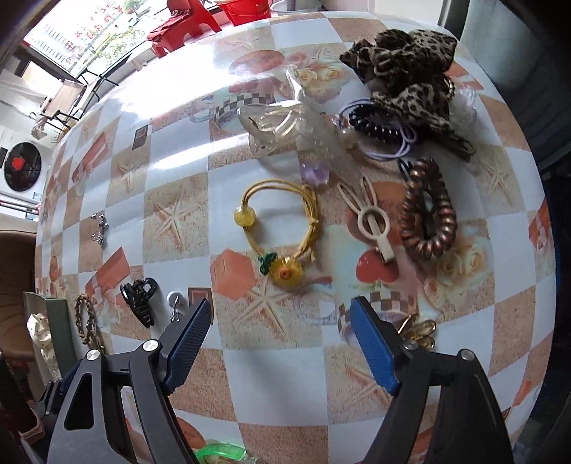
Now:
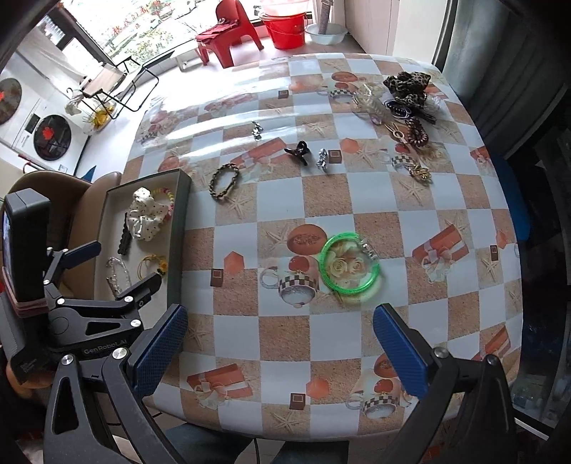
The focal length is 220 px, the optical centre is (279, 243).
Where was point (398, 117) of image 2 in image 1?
[381, 157]
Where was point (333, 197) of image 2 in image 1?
[202, 391]
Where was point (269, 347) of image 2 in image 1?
out of view
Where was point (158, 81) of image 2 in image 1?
[119, 89]
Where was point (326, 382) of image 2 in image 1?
out of view
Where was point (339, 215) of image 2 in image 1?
[215, 418]
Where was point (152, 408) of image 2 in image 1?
out of view
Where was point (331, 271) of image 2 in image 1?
out of view
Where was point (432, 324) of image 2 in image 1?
out of view
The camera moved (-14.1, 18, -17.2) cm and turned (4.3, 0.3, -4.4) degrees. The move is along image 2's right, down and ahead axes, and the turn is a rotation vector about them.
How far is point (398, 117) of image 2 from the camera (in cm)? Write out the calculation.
In image 1: (381, 157)
Lens distortion: too large to triangulate
Estimated depth ≈ 29.6 cm
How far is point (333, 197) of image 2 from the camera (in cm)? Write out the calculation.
In image 1: (202, 391)
Lens distortion: too large to triangulate
Estimated depth ≈ 29.3 cm
